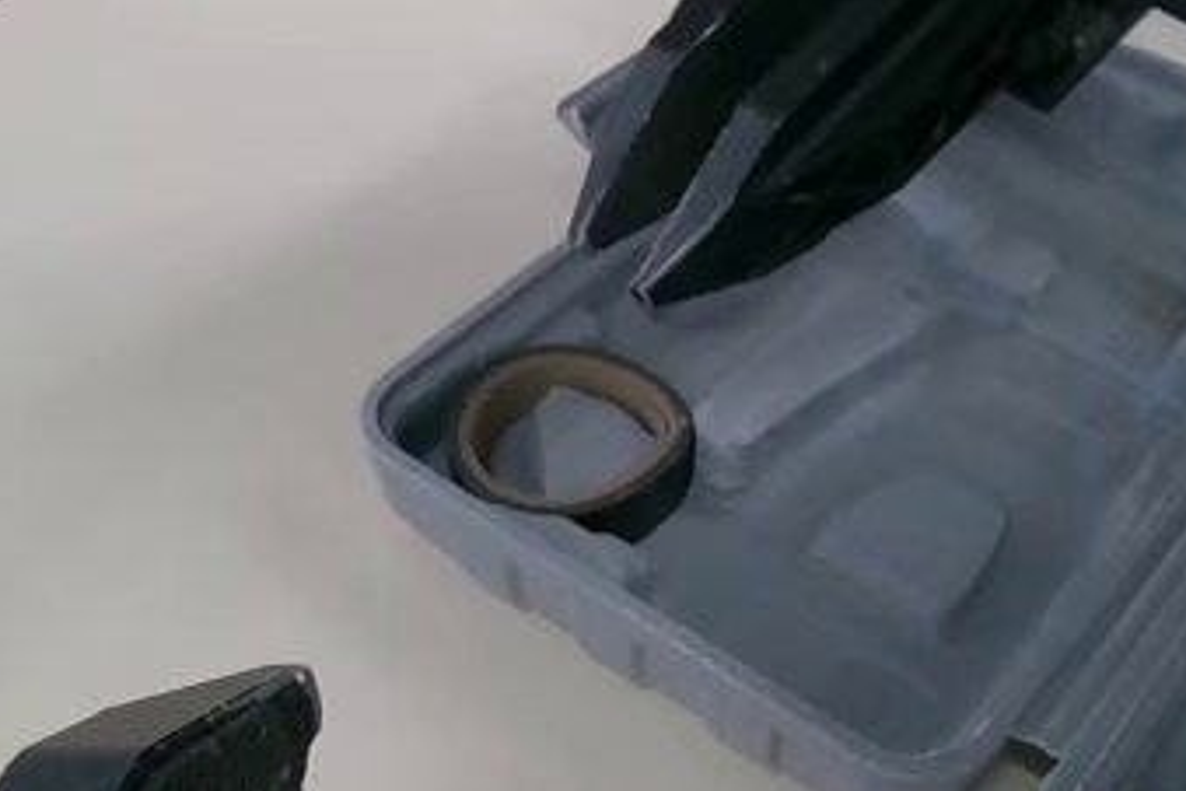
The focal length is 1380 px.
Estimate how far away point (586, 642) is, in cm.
22.1
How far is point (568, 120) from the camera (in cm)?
27.2
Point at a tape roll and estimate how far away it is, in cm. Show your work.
Position in the image: (512, 383)
Opposite edges: (456, 403), (696, 468)
Span in the image = √((696 - 456)² + (468 - 403)²) = 249 px
True span ≈ 4.4 cm
Depth = focal length × true span / span in the image = 1380 × 4.4 / 249 = 24.4 cm
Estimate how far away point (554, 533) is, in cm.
22.2
